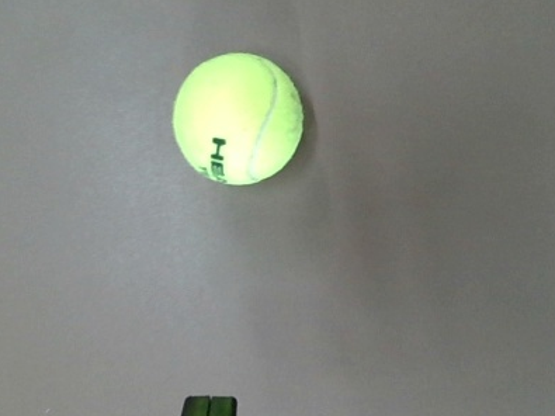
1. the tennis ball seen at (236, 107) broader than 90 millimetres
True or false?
false
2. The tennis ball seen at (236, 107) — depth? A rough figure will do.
The z-distance from the camera to the tennis ball seen at (236, 107) is 25 centimetres.
